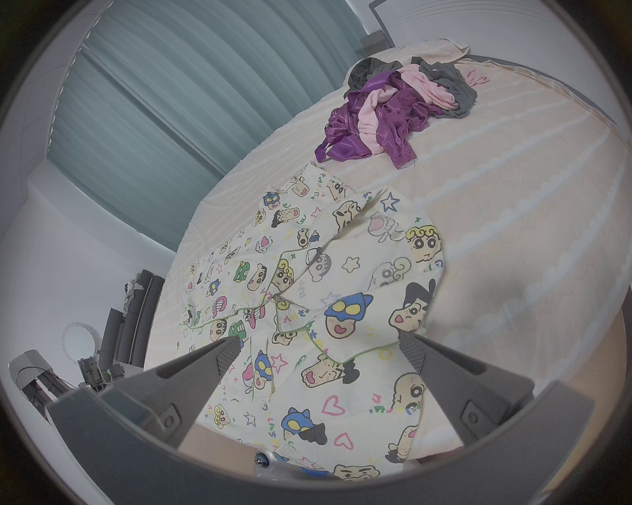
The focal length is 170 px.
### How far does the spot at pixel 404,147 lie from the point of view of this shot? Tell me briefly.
Maybe 21.8 cm.

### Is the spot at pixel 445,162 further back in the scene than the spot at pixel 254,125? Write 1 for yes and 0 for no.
0

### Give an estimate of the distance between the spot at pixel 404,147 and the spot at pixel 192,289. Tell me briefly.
Roughly 62.0 cm.

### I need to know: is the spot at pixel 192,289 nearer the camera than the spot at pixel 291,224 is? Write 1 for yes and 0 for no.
0

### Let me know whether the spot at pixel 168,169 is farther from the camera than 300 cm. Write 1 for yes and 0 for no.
0

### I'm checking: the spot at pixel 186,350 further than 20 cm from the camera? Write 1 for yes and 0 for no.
1

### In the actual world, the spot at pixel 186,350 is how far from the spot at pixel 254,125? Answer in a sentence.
My estimate is 155.1 cm.

